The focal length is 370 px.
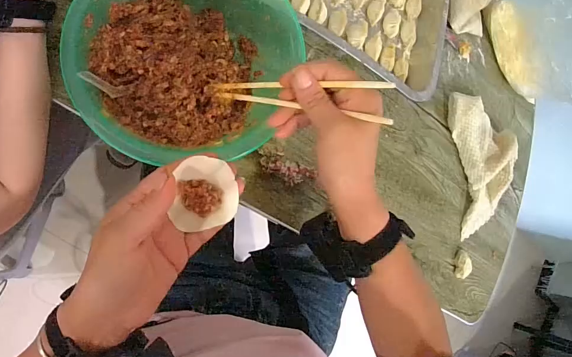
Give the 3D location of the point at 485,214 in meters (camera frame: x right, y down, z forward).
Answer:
(0.348, 0.062, 0.553)

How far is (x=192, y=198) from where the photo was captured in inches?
10.61

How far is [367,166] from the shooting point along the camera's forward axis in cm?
27.8

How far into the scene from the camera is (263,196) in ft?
1.356

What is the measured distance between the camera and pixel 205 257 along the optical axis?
0.559 meters

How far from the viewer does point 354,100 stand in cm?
27.2

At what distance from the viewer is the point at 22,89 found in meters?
0.273

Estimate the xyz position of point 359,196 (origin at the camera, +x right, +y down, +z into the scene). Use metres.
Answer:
(0.059, 0.015, 0.284)

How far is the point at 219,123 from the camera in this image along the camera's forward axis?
362 mm

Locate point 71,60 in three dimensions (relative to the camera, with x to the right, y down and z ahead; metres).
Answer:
(-0.191, -0.110, 0.278)

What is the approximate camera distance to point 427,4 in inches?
20.68

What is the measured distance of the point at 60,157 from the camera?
0.492 meters

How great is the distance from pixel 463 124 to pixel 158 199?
1.507 ft
